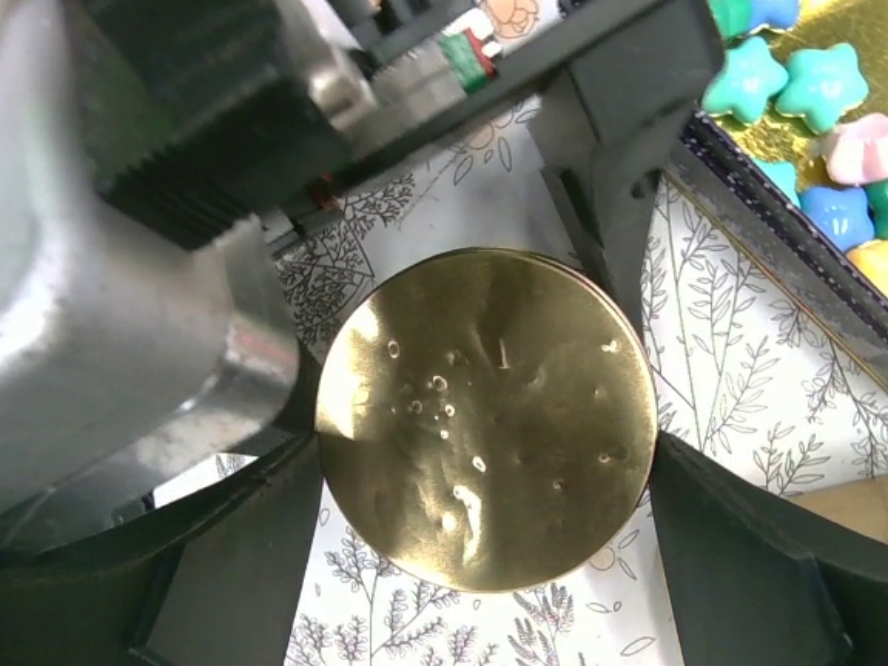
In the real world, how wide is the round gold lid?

Approx. 0.079m

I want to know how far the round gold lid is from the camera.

Approx. 0.139m

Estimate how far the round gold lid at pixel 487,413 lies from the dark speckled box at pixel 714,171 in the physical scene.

Approx. 0.081m

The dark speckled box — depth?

Approx. 0.148m

